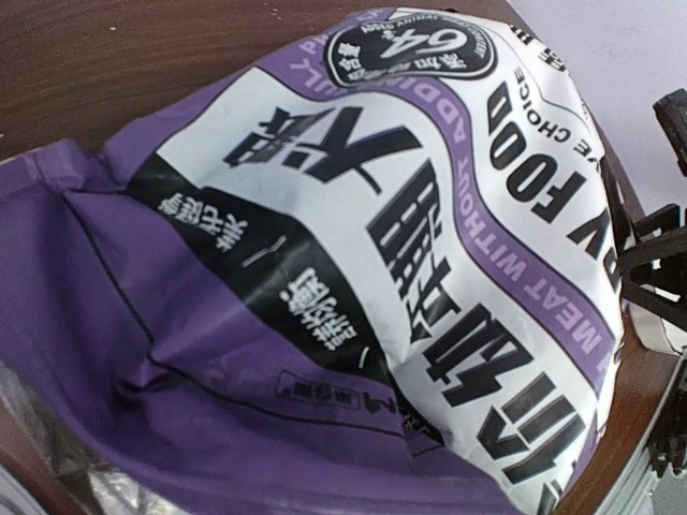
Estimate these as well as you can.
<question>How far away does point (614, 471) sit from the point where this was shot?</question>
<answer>About 26.6 cm from the camera.</answer>
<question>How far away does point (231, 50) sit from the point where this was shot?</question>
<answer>About 23.4 cm from the camera.</answer>
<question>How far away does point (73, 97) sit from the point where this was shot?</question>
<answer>About 17.8 cm from the camera.</answer>
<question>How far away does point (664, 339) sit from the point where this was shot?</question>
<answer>About 29.6 cm from the camera.</answer>
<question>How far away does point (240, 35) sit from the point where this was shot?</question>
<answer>About 24.2 cm from the camera.</answer>
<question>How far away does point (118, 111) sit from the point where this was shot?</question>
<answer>About 18.9 cm from the camera.</answer>
